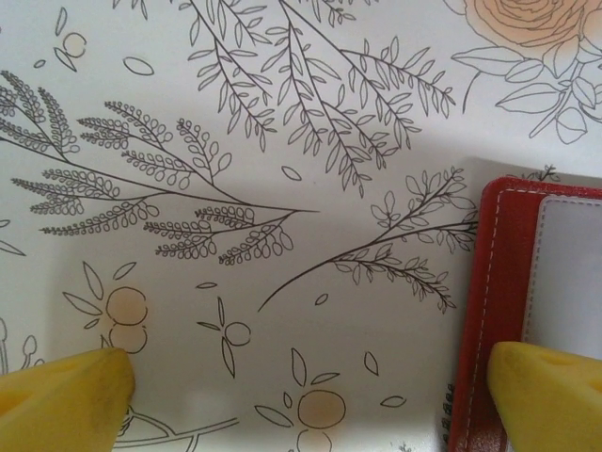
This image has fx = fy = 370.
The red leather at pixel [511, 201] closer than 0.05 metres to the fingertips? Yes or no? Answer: No.
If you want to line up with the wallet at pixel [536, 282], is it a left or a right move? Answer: Right.
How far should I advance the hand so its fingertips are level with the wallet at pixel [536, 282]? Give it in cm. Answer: About 1.0 centimetres.
